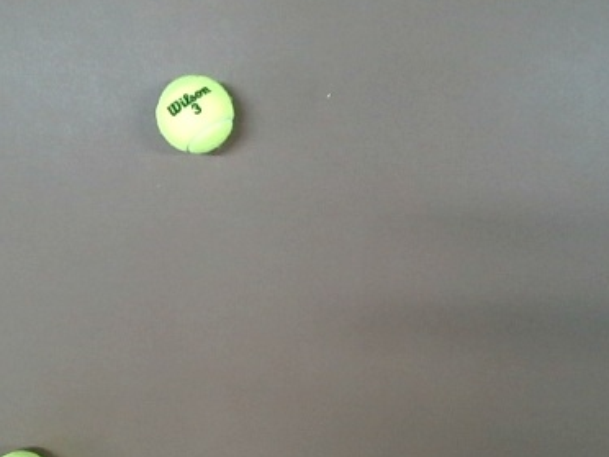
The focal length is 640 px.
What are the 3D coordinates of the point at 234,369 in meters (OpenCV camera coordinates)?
(-0.072, 0.144, 0.639)

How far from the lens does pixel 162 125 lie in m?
0.56

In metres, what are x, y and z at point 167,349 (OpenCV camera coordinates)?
(-0.140, 0.124, 0.636)

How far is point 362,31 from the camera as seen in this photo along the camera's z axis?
594 millimetres

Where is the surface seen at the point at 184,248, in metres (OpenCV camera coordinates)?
(-0.119, 0.020, 0.621)

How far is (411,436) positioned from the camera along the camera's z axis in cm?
65.1

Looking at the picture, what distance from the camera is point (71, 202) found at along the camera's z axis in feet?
2.01

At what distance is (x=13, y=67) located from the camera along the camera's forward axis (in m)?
0.59

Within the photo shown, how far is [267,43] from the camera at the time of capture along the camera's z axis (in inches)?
23.39

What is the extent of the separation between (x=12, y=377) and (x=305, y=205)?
1.165 feet

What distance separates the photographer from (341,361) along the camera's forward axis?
2.095 ft

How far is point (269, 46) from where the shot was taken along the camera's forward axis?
1.951ft

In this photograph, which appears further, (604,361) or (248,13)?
(604,361)

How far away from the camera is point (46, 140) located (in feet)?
1.99

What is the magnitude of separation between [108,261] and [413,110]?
32.9cm

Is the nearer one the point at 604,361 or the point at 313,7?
the point at 313,7

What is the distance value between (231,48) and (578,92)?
1.057ft

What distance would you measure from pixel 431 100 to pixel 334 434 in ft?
1.13

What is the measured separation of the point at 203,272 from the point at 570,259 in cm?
35.6

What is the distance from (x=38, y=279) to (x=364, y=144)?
1.149 ft
